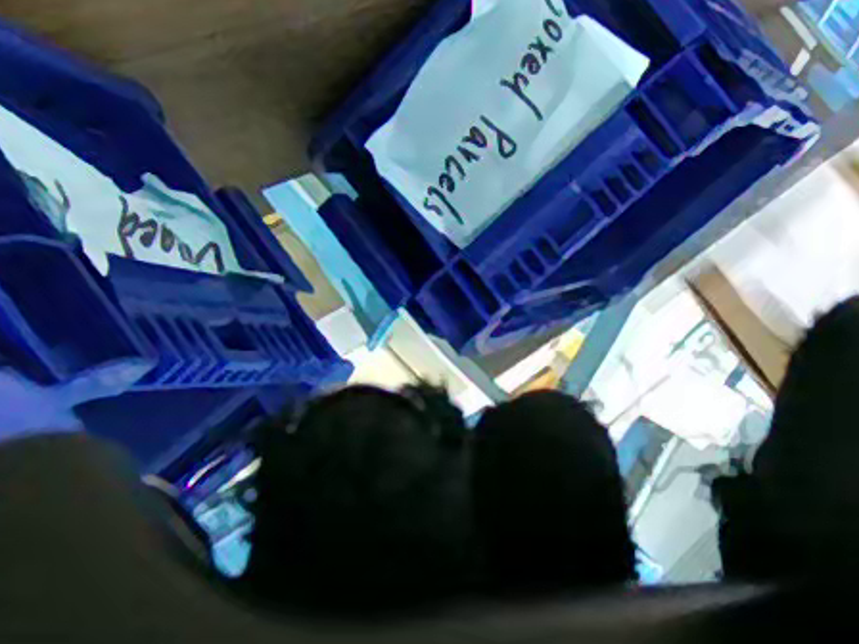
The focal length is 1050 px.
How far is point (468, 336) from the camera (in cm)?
53.6
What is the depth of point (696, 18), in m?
0.473
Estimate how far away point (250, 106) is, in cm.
48.3
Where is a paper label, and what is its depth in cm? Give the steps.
Pixel: (510, 100)
Opposite edges: (389, 184), (567, 7)
Span in pixels = √((567 − 389)² + (184 − 7)²) = 251 px
True span ≈ 12.3 cm
Depth = focal length × true span ÷ span in pixels = 1050 × 12.3 ÷ 251 = 51.5 cm
